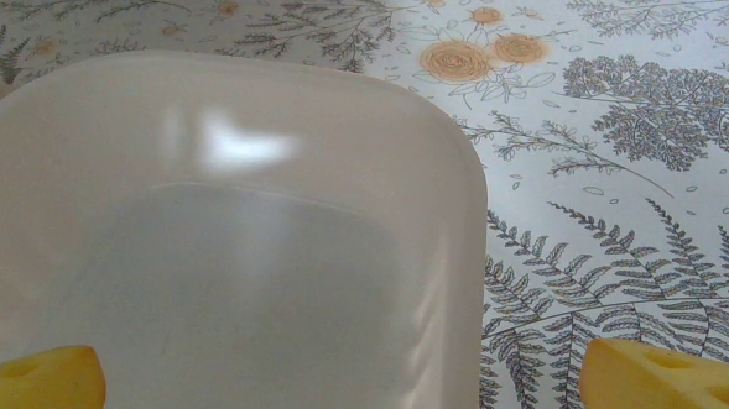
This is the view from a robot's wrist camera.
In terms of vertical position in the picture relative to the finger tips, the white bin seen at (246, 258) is further up.
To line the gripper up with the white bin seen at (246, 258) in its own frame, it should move 3.6 cm left and 3.7 cm down.
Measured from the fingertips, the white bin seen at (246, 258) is 10.6 cm away.
